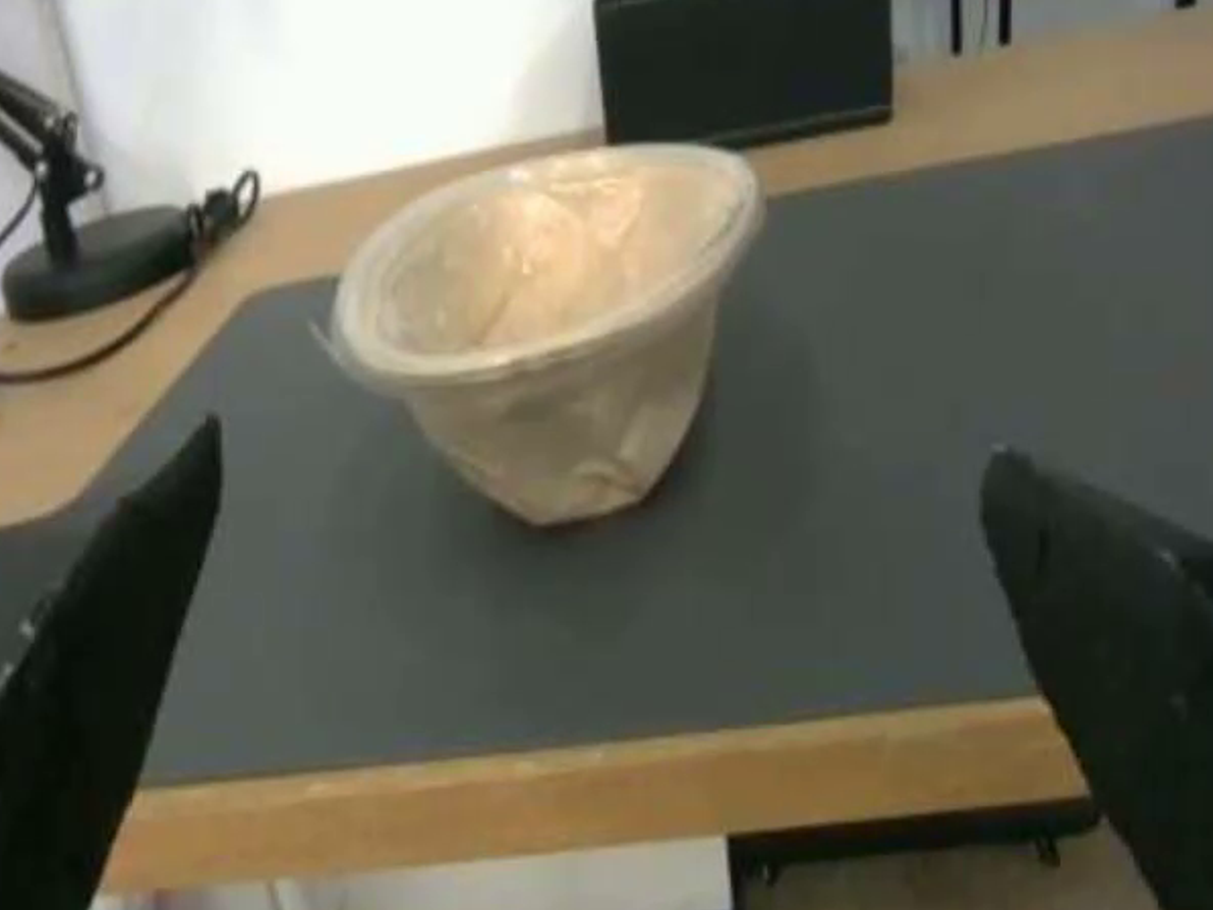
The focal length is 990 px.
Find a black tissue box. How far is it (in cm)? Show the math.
Position in the image: (758, 49)
Endpoints: (599, 64), (889, 21)
Apparent span = √((889 - 599)² + (64 - 21)²) = 293 px
True span ≈ 19.5 cm
Distance = focal length × true span / apparent span = 990 × 19.5 / 293 = 65.9 cm
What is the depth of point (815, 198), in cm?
57.3
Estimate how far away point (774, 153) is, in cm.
67.6
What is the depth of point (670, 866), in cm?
119.1
